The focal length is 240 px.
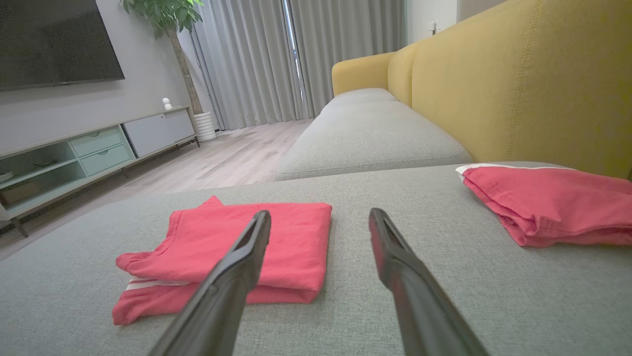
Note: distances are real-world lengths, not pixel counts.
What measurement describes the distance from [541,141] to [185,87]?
3.871 meters

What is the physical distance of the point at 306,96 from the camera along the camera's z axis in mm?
3595

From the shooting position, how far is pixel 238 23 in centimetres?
332.2

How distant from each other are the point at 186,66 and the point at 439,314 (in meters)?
3.842

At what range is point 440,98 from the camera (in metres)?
0.913

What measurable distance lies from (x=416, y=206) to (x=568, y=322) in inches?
7.12

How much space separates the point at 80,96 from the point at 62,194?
39.60 inches

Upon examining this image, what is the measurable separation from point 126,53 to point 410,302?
3.505 m

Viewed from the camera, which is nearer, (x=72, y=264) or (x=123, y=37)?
(x=72, y=264)

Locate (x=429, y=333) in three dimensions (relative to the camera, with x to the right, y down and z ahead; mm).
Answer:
(28, 34, 60)

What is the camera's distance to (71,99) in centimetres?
195.9

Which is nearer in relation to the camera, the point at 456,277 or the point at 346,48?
the point at 456,277

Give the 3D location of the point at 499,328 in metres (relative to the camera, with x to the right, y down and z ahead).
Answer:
(0.135, 0.096, 0.174)

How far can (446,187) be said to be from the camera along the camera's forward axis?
0.359 m

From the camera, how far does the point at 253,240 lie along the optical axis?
3.42 inches

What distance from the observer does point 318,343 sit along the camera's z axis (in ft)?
0.613

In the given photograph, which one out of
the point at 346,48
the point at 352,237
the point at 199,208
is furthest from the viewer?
the point at 346,48

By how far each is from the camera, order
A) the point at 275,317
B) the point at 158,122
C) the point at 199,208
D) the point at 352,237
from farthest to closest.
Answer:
the point at 158,122 → the point at 199,208 → the point at 352,237 → the point at 275,317

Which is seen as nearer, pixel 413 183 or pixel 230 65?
pixel 413 183

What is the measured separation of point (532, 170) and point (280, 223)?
30.7cm

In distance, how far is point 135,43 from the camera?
259.4 centimetres

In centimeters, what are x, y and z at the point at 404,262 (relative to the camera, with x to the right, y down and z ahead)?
(2.9, 2.1, 8.0)

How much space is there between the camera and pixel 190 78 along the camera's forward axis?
3.091 meters
